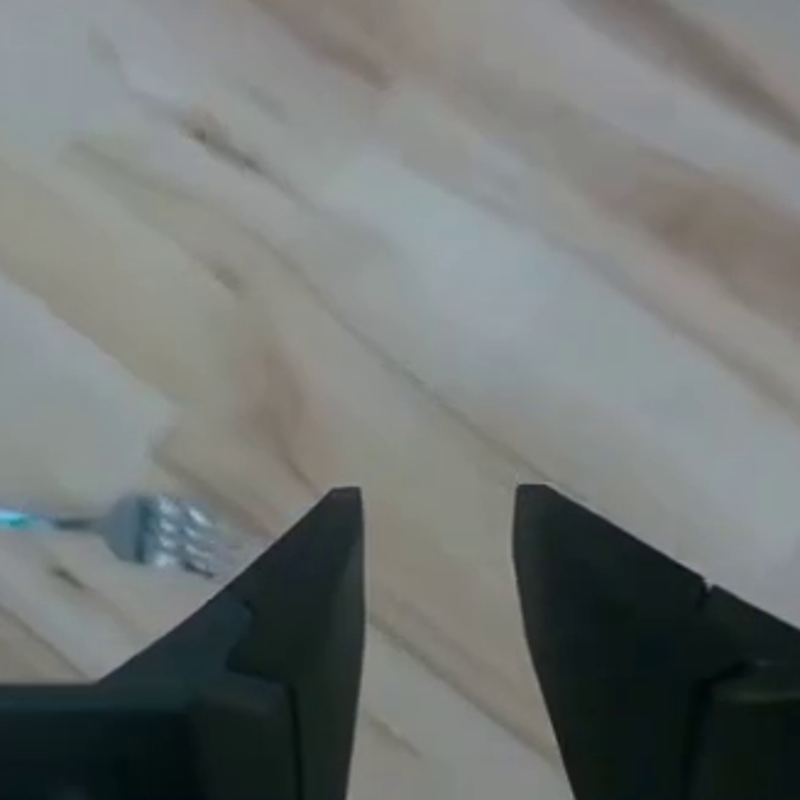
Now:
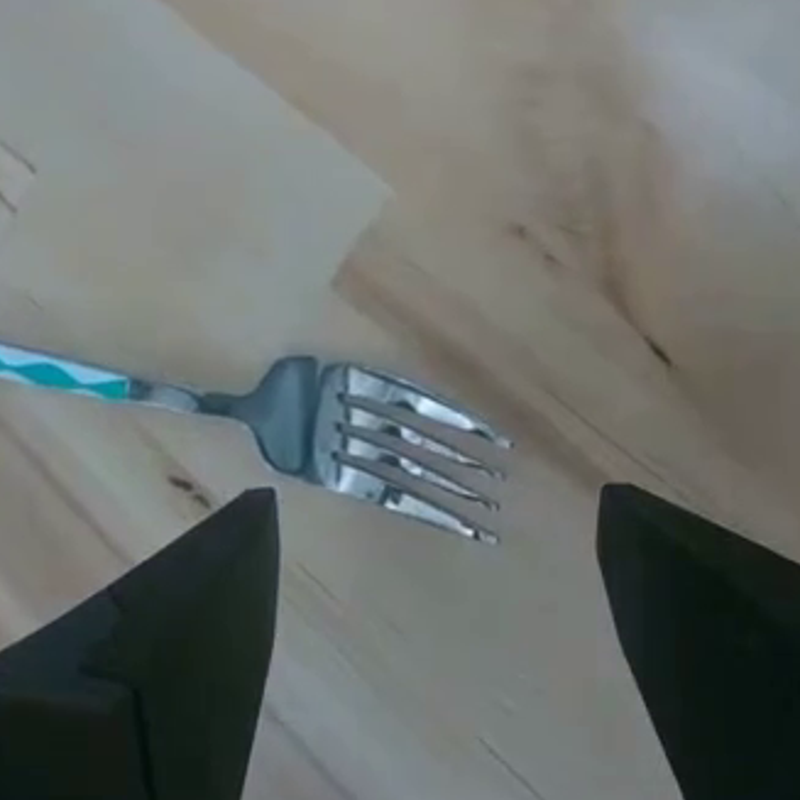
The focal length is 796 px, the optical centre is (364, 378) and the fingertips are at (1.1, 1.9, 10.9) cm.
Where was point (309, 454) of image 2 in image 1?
[141, 548]
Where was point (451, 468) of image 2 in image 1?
[210, 547]
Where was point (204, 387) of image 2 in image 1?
[71, 516]
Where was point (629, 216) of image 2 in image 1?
[286, 422]
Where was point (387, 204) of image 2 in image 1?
[173, 415]
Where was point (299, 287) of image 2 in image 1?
[126, 457]
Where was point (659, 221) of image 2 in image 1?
[298, 424]
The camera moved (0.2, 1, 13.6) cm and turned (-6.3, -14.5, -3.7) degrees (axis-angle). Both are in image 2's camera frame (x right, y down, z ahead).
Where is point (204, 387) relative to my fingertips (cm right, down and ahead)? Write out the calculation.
Same point in image 1: (71, 516)
Lens distortion: small
With the camera's turn undone = (71, 516) rotated by (6.3, 14.5, 3.7) degrees = (282, 410)
Disparity in x = 282 − 204 = 78 px
Pixels from centre = 282 − 364 = -82 px
Depth = (focal length × move right − pixels from centre × move ahead) / disparity = (796 × 0.2 − (-82) × 13.6) / 78 = (159.2 − (-1115.2)) / 78 = 1274.4 / 78 = 16.3 cm
Right of the camera = (x − centre x) × depth / focal length = (204 − 364) × 16.3 / 796 = -3.3 cm
Down from the camera = (y − centre y) × depth / focal length = (387 − 378) × 16.3 / 796 = 0.2 cm
Offset = (right, down, depth) − fingertips = (-3.3, 0.2, 16.3) − (1.1, 1.9, 10.9) = (-4.4, -1.7, 5.4) cm
Is that point where the fingertips would close? no
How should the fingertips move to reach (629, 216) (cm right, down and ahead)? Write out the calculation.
Same point in image 1: (286, 422)
Lens distortion: small
With the camera's turn undone = (286, 422) rotated by (6.3, 14.5, 3.7) degrees = (489, 335)
Disparity in x = 489 − 629 = -140 px
Pixels from centre = 489 − 364 = 125 px
Depth = (focal length × move right − pixels from centre × move ahead) / disparity = (796 × 0.2 − 125 × 13.6) / (-140) = (159.2 − 1700) / (-140) = -1540.8 / (-140) = 11.0 cm
Right of the camera = (x − centre x) × depth / focal length = (629 − 364) × 11.0 / 796 = 3.7 cm
Down from the camera = (y − centre y) × depth / focal length = (216 − 378) × 11.0 / 796 = -2.2 cm
Offset = (right, down, depth) − fingertips = (3.7, -2.2, 11.0) − (1.1, 1.9, 10.9) = (2.6, -4.1, 0.1) cm
Is that point where the fingertips would close? no
